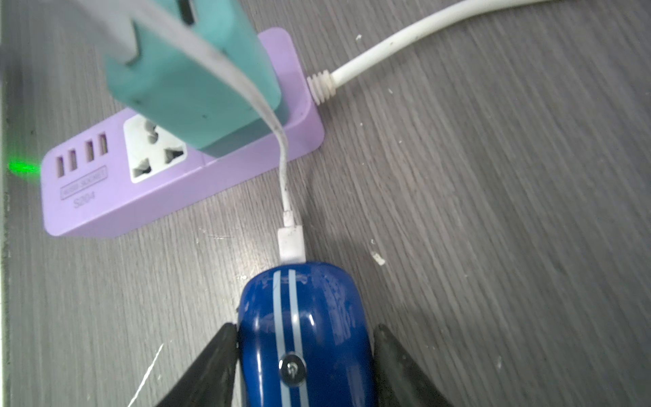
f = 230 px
1. Depth of point <66, 132> from the viewer? Answer in mm. Return JSON.
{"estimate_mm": 173}
2. Depth of point <570, 63> from the viewer? Answer in mm. Return JSON.
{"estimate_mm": 103}
3. Depth of point <139, 356> from the viewer? Answer in mm. Return JSON.
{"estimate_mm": 133}
4. Depth of point <282, 17> from the viewer? Answer in mm. Return JSON.
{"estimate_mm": 141}
5. Depth of point <311, 365> from the viewer? Answer in mm. Return JSON.
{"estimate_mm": 73}
6. Depth of point <411, 245> from the viewer? Answer in mm. Return JSON.
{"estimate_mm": 108}
7. Depth reading at point <214, 392>? Answer in mm. Return JSON.
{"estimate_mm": 71}
